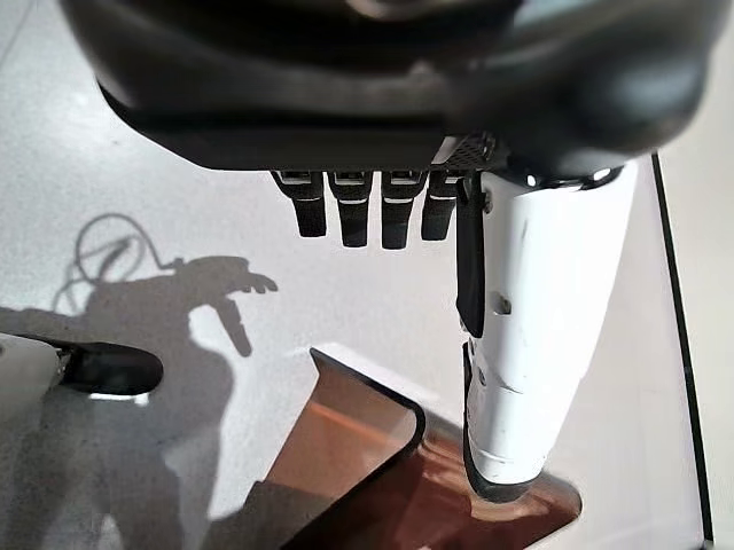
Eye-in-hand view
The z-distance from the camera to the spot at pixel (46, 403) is 0.445 metres.
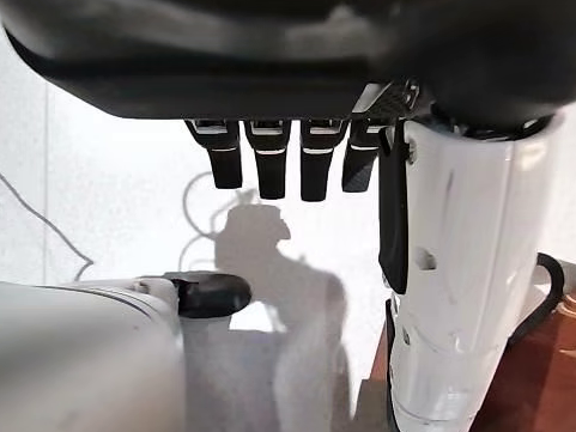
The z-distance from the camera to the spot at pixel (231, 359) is 0.543 metres.
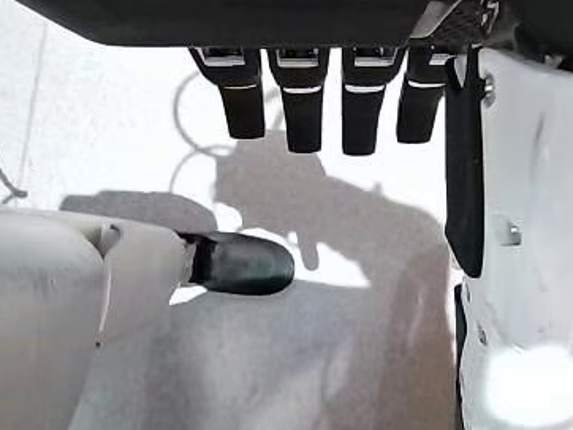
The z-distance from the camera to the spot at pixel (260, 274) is 0.508 metres.
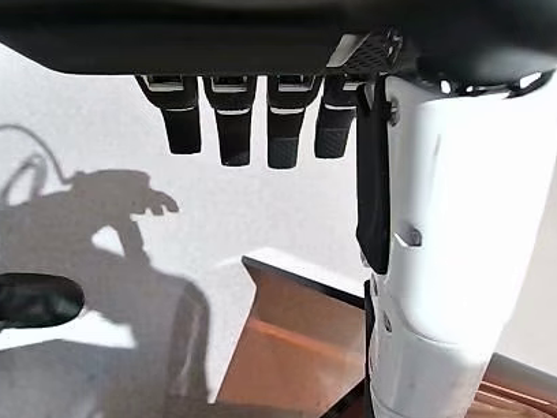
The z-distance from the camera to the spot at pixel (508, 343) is 0.825 metres.
